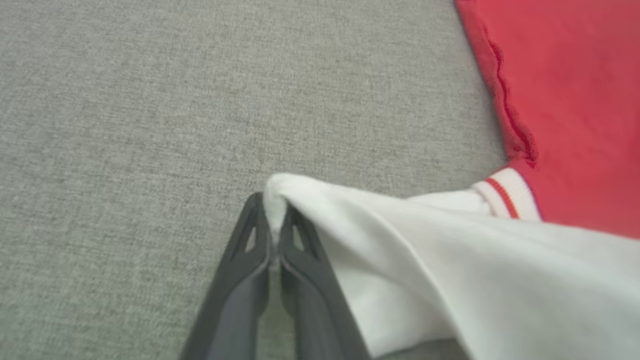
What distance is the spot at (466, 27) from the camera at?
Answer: It's about 214 mm away.
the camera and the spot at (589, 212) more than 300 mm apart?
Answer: No.
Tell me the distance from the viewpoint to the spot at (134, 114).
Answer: 131 mm from the camera.
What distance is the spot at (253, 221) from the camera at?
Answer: 90 mm, roughly.
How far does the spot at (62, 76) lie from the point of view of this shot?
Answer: The camera is 134 mm from the spot at (62, 76).
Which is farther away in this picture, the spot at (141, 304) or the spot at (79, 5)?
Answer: Looks like the spot at (79, 5).
